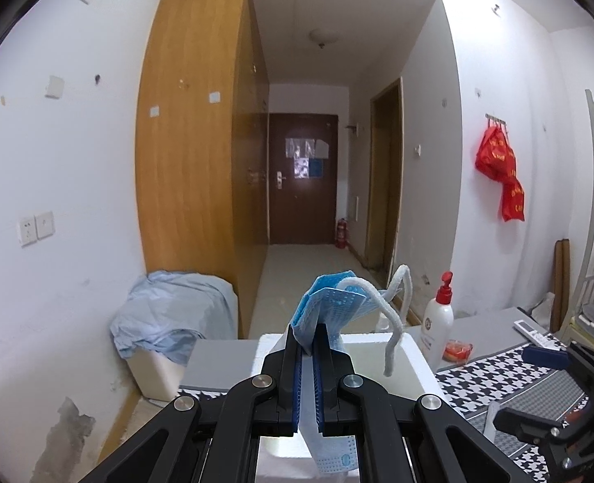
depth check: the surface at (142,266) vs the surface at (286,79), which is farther surface at (286,79)
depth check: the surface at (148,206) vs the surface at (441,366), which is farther surface at (148,206)
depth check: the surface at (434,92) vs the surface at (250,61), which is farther surface at (250,61)
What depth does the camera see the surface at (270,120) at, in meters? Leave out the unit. 3.48
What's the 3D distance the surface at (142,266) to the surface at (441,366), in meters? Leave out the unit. 1.52
